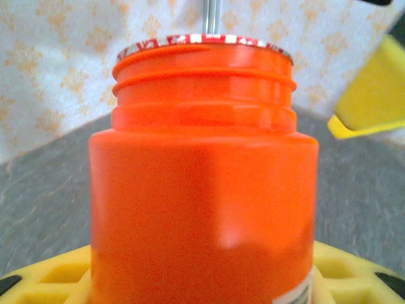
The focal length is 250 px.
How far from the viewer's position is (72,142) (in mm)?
502

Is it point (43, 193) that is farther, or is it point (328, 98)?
point (328, 98)

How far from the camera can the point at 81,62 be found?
491 mm

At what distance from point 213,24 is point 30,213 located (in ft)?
2.111

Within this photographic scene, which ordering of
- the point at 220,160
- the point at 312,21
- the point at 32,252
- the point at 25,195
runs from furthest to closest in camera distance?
the point at 312,21 → the point at 25,195 → the point at 32,252 → the point at 220,160

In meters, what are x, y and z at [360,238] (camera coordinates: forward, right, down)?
(0.362, 0.236, 0.127)

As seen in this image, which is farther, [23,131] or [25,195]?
[23,131]

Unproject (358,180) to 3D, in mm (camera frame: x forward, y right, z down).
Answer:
(453, 292, 52)

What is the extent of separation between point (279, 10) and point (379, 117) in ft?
1.997

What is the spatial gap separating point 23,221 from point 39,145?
0.183m

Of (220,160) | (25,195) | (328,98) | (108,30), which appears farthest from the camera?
(328,98)

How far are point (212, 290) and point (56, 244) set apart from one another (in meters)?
0.360

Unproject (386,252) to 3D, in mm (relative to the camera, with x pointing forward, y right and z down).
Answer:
(347, 264, 140)

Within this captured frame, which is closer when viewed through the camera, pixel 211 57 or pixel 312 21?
pixel 211 57

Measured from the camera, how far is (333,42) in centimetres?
56.4

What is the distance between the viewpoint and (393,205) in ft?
1.347

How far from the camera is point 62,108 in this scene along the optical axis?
0.498 meters

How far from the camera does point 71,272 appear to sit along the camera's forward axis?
68mm

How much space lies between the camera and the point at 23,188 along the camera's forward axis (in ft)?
1.326

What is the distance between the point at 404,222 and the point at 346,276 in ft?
1.424

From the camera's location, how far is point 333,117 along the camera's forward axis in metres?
0.213

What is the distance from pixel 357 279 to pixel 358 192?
0.444 metres

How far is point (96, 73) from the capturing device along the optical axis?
52.6 cm
